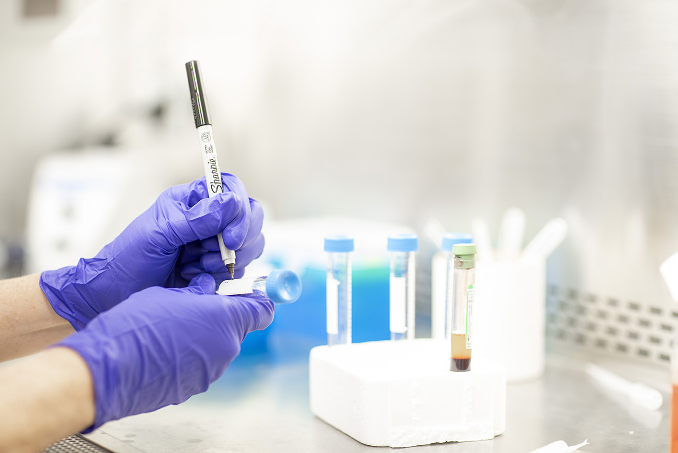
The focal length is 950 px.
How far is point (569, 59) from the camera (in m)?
0.859
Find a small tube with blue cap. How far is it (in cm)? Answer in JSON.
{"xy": [338, 288], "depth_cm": 72.4}
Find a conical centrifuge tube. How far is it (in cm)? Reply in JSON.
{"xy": [267, 285], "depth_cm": 62.9}
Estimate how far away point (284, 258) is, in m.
0.902
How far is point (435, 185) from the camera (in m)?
1.015
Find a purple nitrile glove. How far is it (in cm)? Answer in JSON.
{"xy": [158, 248], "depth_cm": 67.1}
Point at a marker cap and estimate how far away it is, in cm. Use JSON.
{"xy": [197, 94], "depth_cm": 66.6}
